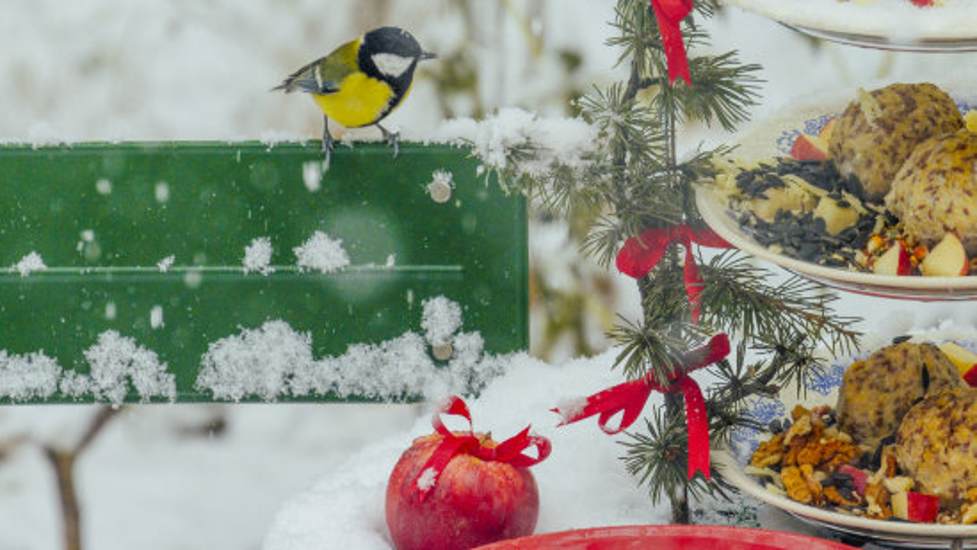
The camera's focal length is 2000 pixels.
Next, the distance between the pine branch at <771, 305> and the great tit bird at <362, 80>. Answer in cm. 35 cm
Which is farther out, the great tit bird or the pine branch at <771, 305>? the great tit bird
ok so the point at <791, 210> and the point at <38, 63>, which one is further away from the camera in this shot the point at <38, 63>
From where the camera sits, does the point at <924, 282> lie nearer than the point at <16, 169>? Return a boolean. true
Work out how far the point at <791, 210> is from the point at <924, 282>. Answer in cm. 10 cm
